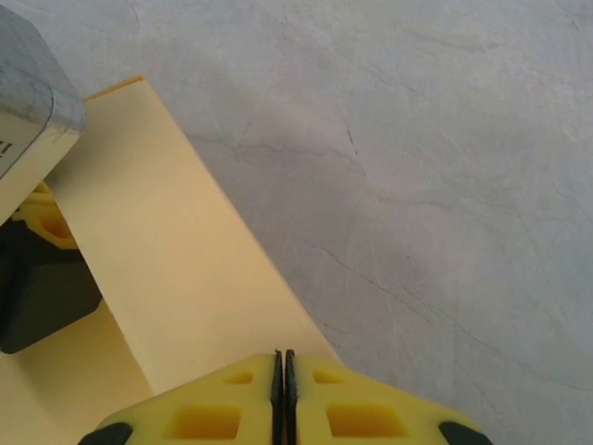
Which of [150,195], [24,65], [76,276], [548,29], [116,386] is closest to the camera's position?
[24,65]

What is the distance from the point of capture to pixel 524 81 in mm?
289

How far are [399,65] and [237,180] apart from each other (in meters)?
0.138

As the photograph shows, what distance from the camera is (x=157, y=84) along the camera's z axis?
262 millimetres

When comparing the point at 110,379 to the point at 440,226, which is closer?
the point at 110,379

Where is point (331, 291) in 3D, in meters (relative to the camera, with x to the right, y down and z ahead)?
(0.017, 0.034, 0.213)

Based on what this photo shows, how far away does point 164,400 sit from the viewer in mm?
70

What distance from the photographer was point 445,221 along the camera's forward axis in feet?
0.776

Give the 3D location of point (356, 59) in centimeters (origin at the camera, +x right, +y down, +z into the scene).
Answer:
(4.0, -10.8, 28.5)

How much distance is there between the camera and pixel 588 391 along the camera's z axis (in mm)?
203

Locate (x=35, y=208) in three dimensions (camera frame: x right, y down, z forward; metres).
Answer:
(-0.088, -0.005, 0.140)

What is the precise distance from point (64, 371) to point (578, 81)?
345 mm

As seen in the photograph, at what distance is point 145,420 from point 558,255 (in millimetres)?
234

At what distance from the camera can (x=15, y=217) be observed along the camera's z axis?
13.3cm

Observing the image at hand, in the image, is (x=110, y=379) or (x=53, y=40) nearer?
(x=110, y=379)

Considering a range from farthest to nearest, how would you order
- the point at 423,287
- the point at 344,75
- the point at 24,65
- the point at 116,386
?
the point at 344,75, the point at 423,287, the point at 116,386, the point at 24,65

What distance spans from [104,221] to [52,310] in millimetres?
53

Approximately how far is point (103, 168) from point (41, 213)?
0.031 m

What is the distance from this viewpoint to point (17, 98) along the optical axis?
0.275ft

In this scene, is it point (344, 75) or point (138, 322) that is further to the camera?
point (344, 75)

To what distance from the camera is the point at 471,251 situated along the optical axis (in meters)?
0.230

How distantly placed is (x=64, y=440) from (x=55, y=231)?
0.085 m

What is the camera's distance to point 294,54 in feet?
0.928
